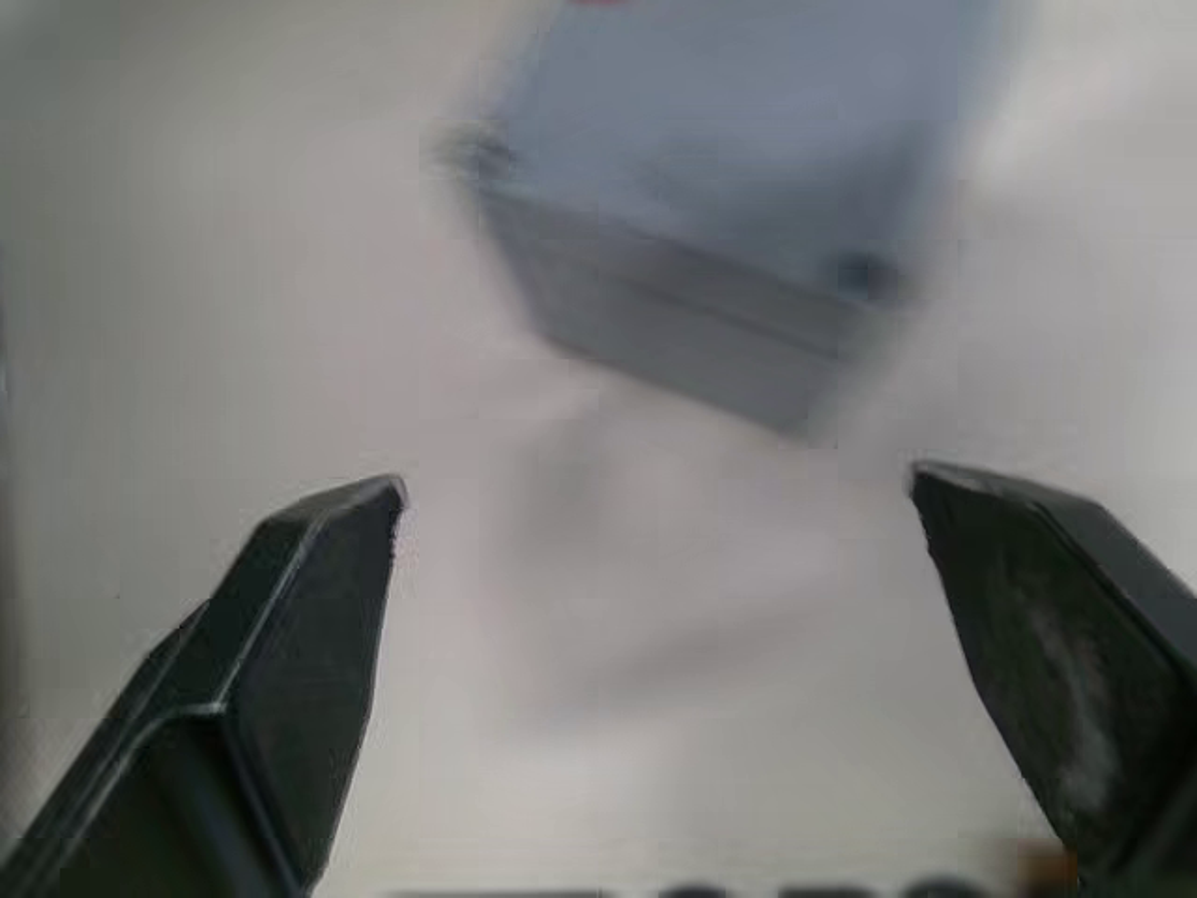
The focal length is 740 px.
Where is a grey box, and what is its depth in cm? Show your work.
Location: (707, 178)
Edge pixels: (509, 86), (925, 229)
Size in the image = √((925 − 509)² + (229 − 86)²) = 440 px
Actual size ≈ 6.7 cm
Depth = focal length × actual size ÷ size in the image = 740 × 6.7 ÷ 440 = 11.3 cm
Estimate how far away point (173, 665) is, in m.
0.060
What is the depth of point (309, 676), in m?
0.070
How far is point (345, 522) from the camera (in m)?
0.080
